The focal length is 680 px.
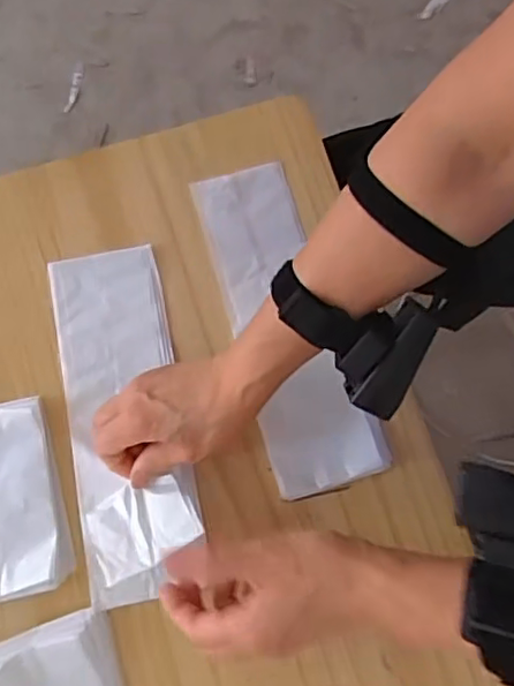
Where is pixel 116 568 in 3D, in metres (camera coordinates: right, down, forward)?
(-0.092, 0.142, 0.453)

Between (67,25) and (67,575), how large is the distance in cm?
89.1

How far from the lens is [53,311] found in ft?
1.69

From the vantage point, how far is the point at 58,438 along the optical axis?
517 millimetres

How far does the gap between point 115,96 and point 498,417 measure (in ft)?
2.42

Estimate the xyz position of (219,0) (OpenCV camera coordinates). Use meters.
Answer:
(-0.064, -0.566, 1.056)

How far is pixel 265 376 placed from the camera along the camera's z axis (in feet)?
1.37

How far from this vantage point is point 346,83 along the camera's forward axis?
1.09m

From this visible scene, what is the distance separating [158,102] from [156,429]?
0.76 metres

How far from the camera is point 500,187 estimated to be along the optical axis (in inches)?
13.32

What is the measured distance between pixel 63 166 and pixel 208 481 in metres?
0.27

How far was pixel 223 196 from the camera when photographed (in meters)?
0.53

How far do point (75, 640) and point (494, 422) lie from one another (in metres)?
0.65

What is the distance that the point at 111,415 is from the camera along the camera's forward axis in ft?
1.52

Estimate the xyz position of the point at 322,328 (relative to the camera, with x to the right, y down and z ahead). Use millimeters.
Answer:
(36, -11, 396)

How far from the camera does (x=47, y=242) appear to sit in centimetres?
51.9

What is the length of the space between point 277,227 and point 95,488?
239mm

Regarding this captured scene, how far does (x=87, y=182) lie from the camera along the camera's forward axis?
52.9 cm
